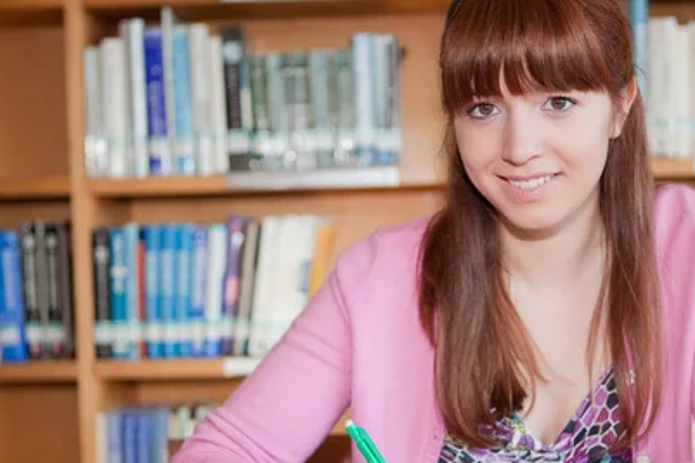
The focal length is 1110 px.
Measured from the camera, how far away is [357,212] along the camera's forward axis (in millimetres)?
2828

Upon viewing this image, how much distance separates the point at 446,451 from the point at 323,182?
115cm

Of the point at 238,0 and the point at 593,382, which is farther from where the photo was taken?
the point at 238,0

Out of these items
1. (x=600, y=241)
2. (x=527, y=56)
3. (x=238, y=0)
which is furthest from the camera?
(x=238, y=0)

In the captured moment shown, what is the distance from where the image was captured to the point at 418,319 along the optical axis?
139 cm

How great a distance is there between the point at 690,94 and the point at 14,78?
1.67 meters

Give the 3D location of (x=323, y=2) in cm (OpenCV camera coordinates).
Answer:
(-6, -53, 259)

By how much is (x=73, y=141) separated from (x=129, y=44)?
25cm

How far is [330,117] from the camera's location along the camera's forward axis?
2497 mm

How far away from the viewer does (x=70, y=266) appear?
8.38 feet

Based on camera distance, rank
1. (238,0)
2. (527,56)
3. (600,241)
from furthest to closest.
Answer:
(238,0), (600,241), (527,56)

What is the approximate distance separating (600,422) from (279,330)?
1242 mm

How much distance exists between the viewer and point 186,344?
2.51 meters

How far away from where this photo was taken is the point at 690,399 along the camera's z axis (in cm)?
130

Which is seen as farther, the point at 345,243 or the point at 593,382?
the point at 345,243

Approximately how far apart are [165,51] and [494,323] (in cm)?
138

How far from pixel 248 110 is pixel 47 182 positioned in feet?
1.61

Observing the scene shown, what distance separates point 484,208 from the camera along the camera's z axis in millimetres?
1451

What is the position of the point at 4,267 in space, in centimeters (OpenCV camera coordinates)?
(-79, 8, 256)

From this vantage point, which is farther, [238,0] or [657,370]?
[238,0]

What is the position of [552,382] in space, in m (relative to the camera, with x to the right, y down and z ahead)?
(0.25, 0.19, 1.36)

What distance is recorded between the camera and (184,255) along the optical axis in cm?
252

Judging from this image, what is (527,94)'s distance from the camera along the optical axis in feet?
4.05
